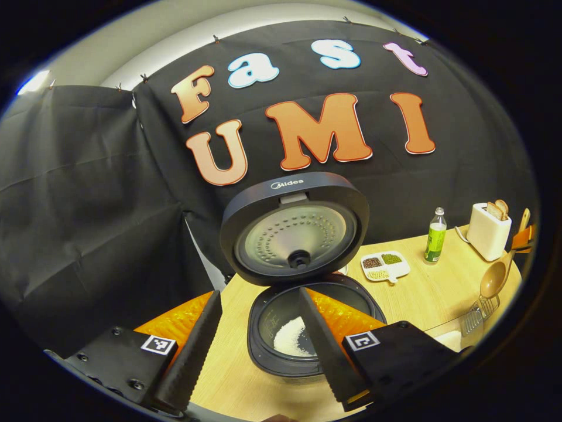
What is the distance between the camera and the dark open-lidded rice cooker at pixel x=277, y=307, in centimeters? 32.5 cm
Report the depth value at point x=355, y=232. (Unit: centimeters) 27.7 cm
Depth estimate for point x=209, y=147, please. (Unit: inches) 32.1 in
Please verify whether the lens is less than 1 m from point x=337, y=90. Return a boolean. True
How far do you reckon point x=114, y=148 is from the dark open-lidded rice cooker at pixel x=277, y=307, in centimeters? 102.9 cm
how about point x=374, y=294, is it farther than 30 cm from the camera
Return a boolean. True
